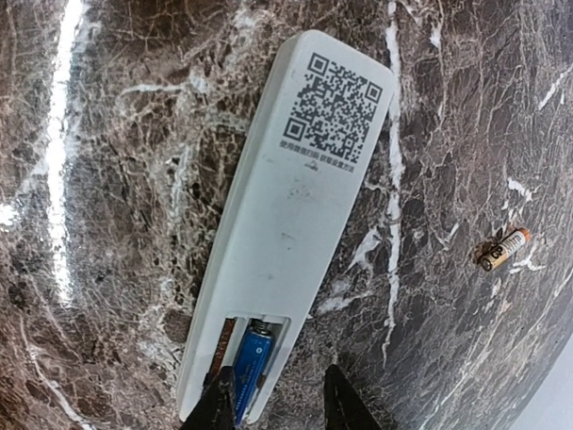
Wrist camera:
the spot at pixel column 417, row 188 range from camera (mm): 134
nearer to lens (the spot at pixel column 360, row 360 / the spot at pixel column 190, row 202): spot at pixel column 190, row 202
the spot at pixel column 282, row 340 distance from viewpoint (mm): 109
the spot at pixel column 52, row 412 distance from viewpoint (mm): 109
depth reading for the spot at pixel column 269, row 196 (mm): 89
